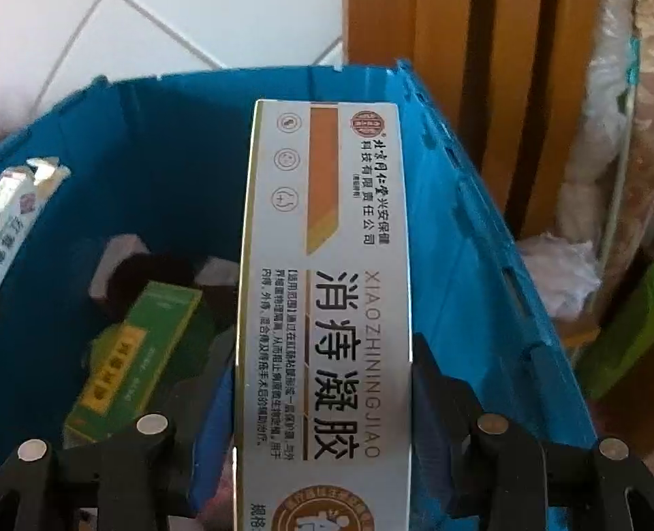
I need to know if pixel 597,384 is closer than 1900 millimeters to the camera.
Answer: yes
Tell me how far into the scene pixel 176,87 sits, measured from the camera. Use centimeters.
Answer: 48.5 centimeters
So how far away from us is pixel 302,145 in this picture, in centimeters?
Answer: 12.5 centimeters
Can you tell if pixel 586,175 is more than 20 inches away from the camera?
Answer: yes
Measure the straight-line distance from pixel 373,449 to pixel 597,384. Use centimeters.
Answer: 128.5 centimeters
